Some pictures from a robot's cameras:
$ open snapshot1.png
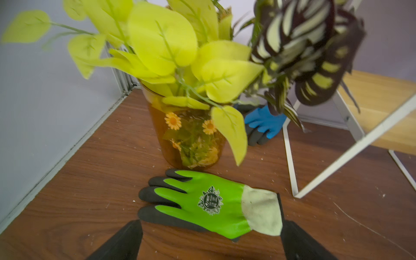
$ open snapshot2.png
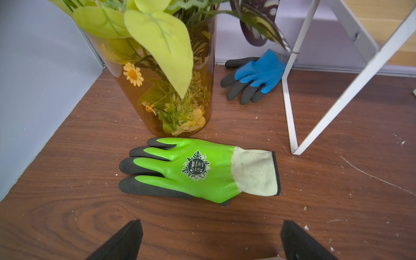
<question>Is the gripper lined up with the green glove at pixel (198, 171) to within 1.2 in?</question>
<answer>No.</answer>
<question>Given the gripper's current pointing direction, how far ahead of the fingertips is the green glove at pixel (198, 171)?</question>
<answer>The green glove at pixel (198, 171) is 4.5 in ahead.</answer>
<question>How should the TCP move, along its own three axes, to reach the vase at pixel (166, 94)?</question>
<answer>Travel 2.2 in left, 1.9 in up and 5.3 in forward.</answer>
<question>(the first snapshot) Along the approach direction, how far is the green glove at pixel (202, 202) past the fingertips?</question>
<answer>Close to 4.4 in.</answer>
